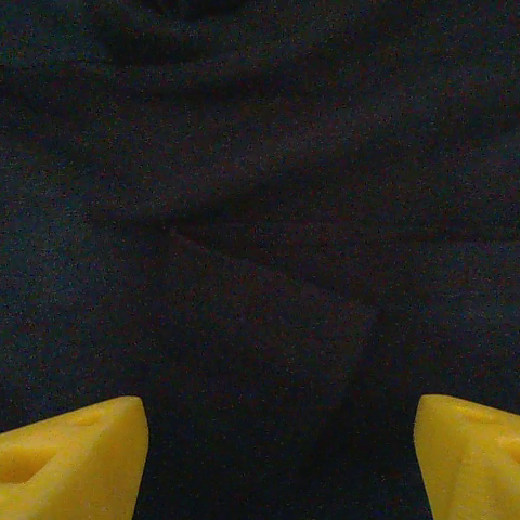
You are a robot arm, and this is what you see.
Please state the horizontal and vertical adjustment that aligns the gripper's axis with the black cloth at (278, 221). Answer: left by 0.0 centimetres / up by 3.0 centimetres
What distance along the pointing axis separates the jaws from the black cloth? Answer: 4.4 centimetres
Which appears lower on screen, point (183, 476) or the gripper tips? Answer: point (183, 476)
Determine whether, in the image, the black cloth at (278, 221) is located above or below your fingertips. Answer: above
